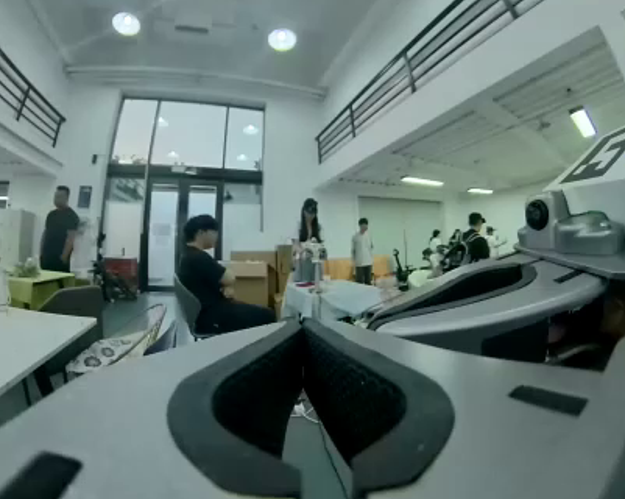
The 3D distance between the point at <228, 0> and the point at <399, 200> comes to 603 cm.
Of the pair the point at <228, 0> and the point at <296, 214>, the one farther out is the point at <296, 214>.
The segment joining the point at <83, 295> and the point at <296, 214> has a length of 451 cm.
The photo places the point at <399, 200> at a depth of 617 cm.
